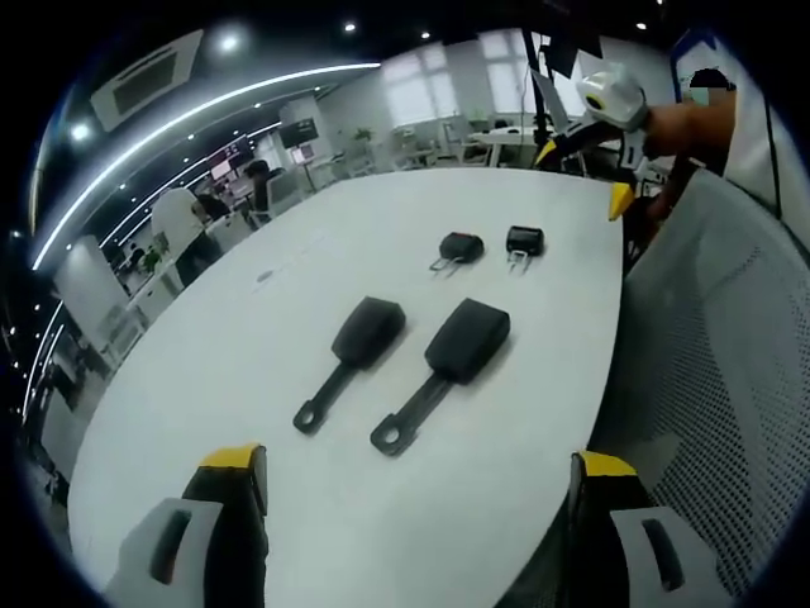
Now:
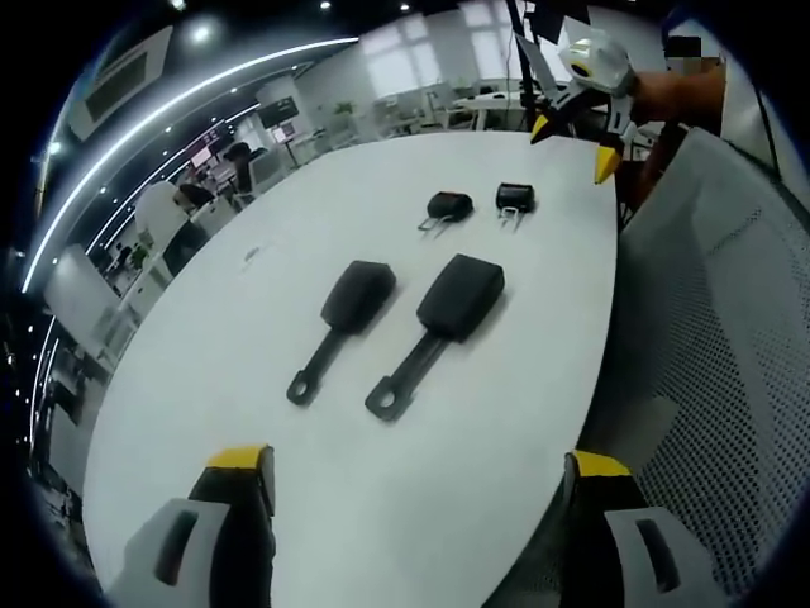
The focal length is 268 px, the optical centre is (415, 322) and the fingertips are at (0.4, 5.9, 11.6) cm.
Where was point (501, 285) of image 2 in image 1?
[507, 331]
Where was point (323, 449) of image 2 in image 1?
[326, 476]
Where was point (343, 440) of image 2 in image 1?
[346, 470]
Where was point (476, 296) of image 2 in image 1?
[482, 341]
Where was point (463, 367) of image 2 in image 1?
[467, 408]
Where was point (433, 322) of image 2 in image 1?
[439, 364]
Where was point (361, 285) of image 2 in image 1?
[372, 323]
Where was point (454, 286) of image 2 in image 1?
[462, 330]
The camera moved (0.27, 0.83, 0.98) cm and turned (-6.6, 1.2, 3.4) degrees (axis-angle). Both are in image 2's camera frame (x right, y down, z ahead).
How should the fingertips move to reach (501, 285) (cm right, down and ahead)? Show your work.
Same point in image 1: (507, 331)
Lens distortion: too large to triangulate
Depth by eye ≈ 22.2 cm
Right of the camera ≈ 7.5 cm
Down from the camera ≈ -3.1 cm
From the fingertips = (right, down, depth) - fingertips = (7.5, -3.1, 22.2) - (0.4, 5.9, 11.6) = (7.1, -9.0, 10.6) cm
Would closing now pinch that exact spot? no
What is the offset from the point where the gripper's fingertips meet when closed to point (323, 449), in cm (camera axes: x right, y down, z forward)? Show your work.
Same point in image 1: (326, 476)
Lens distortion: too large to triangulate
Depth by eye ≈ 17.8 cm
Right of the camera ≈ -7.0 cm
Down from the camera ≈ 9.6 cm
From the fingertips = (right, down, depth) - fingertips = (-7.0, 9.6, 17.8) - (0.4, 5.9, 11.6) = (-7.4, 3.7, 6.2) cm
Would closing now pinch that exact spot? no
